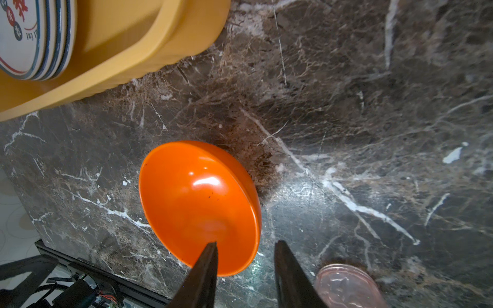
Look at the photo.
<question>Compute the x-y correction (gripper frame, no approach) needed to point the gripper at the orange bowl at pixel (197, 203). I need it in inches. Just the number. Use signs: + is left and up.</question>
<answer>[1.9, -1.3]</answer>
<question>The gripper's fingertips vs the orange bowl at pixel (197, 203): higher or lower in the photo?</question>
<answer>lower</answer>
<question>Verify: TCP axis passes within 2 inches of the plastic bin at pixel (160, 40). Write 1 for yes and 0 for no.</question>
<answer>0</answer>
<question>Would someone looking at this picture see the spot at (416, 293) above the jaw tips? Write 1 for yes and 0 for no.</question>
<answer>0</answer>
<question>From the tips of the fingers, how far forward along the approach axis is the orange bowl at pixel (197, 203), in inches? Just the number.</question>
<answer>2.8</answer>
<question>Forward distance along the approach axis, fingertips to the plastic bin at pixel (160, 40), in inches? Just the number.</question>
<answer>1.4</answer>
